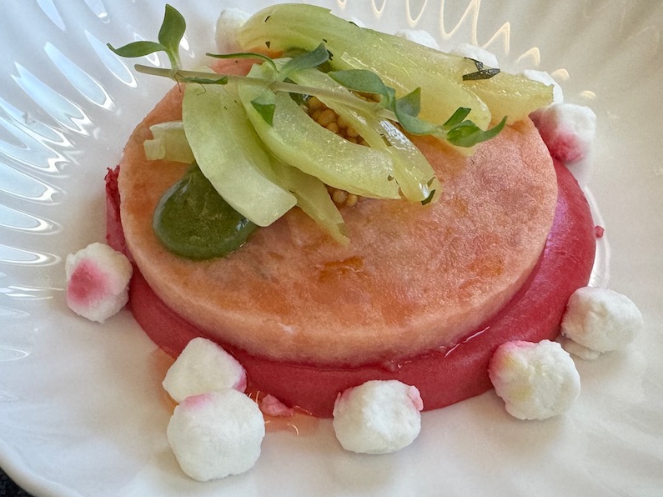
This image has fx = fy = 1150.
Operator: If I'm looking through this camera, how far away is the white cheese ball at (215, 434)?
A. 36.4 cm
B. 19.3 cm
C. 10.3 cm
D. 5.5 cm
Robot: B
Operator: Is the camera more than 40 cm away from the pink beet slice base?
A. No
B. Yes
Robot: A
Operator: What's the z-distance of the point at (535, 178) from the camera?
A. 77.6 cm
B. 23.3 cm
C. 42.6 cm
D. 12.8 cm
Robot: B
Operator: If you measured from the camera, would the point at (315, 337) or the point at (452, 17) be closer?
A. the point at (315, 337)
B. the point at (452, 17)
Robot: A
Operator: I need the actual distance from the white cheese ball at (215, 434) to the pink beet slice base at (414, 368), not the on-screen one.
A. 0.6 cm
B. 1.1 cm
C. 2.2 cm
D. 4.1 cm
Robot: D
